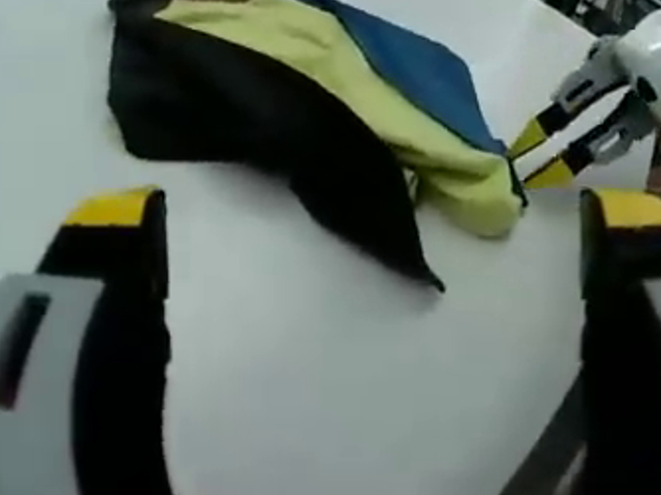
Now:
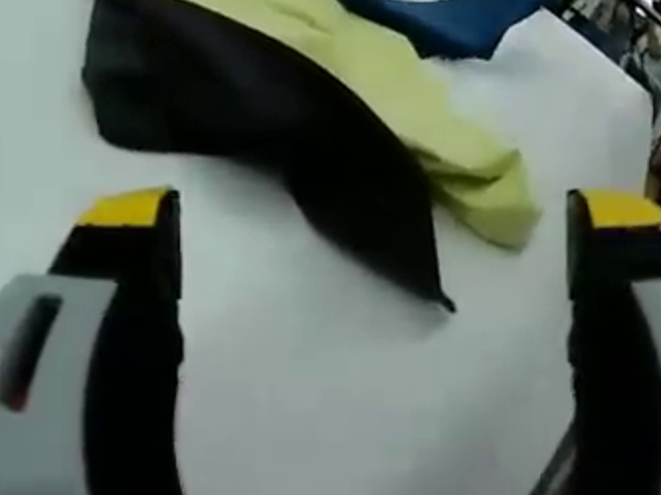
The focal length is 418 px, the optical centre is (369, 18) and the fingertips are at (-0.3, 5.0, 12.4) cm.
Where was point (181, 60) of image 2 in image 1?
[194, 82]
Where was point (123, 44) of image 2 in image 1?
[142, 71]
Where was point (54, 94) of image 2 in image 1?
[79, 119]
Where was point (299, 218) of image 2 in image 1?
[303, 215]
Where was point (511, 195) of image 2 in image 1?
[497, 188]
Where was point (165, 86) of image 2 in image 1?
[182, 105]
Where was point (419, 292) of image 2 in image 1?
[413, 275]
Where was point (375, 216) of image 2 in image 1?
[367, 212]
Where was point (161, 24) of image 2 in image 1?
[174, 52]
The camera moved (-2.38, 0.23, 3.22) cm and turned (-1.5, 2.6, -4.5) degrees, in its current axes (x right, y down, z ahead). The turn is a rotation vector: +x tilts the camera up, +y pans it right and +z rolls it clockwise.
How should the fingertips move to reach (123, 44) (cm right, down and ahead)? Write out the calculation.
Same point in image 1: (142, 71)
Lens distortion: too large to triangulate
Depth ≈ 23.1 cm
Right of the camera ≈ -15.5 cm
Down from the camera ≈ 1.7 cm
From the fingertips = (right, down, depth) - fingertips = (-15.5, 1.7, 23.1) - (-0.3, 5.0, 12.4) = (-15.2, -3.3, 10.7) cm
Between the fingers? no
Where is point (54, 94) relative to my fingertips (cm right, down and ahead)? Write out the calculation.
Same point in image 1: (79, 119)
Lens distortion: too large to triangulate
Depth ≈ 19.5 cm
Right of the camera ≈ -18.9 cm
Down from the camera ≈ 4.6 cm
From the fingertips = (right, down, depth) - fingertips = (-18.9, 4.6, 19.5) - (-0.3, 5.0, 12.4) = (-18.6, -0.4, 7.1) cm
Between the fingers? no
